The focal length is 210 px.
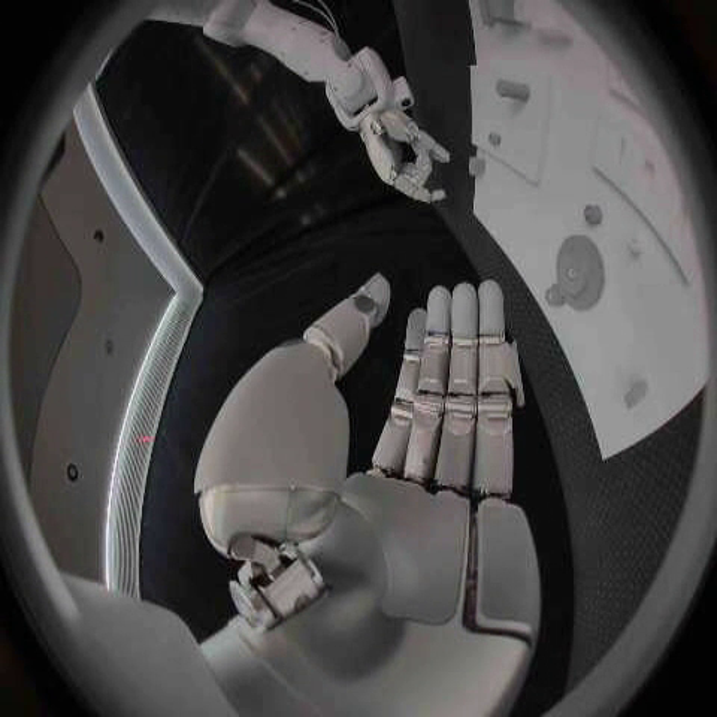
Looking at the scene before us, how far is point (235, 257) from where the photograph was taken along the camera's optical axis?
1.38 meters

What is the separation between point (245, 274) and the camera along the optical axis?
144.8cm

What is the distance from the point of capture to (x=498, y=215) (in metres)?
0.27

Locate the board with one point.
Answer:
[657,330]

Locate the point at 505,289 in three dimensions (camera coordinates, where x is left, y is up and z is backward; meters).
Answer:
(-0.267, 0.104, -0.321)

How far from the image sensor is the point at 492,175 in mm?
244

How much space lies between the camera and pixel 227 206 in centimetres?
109.1

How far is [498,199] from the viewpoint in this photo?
0.840ft

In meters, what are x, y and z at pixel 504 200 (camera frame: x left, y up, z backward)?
(-0.223, 0.199, -0.241)

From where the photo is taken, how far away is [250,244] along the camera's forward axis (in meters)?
1.33

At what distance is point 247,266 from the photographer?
1.46m

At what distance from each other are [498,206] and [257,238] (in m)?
1.54

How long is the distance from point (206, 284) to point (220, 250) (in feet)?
1.21
